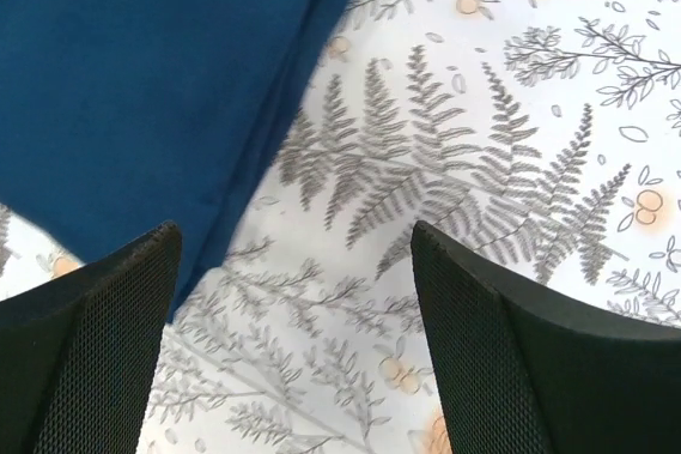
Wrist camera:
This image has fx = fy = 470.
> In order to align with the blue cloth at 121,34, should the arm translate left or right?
Left.
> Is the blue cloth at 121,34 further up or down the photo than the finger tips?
Up.
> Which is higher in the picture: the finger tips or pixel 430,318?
The finger tips.
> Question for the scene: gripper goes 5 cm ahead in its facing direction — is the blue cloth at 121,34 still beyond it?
Yes.
